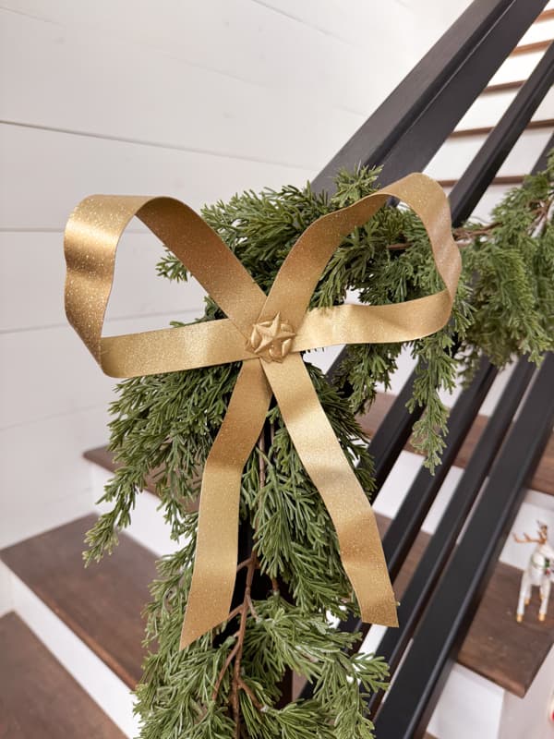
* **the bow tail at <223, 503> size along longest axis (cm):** 24.0
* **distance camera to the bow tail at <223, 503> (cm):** 59.4
